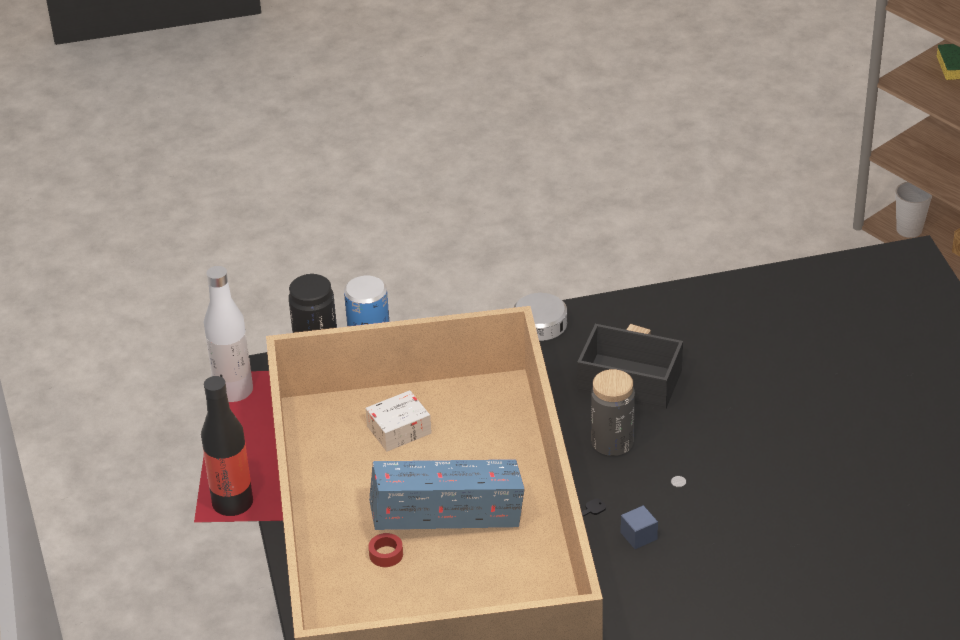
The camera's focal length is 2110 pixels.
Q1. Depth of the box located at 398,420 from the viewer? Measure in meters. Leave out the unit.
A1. 3.12

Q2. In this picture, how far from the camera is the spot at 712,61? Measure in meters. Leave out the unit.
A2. 5.01

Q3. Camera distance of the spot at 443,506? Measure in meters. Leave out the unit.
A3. 2.95

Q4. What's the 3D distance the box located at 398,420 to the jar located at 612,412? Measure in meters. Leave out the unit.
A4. 0.32

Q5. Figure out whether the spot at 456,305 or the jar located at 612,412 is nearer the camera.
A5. jar located at 612,412

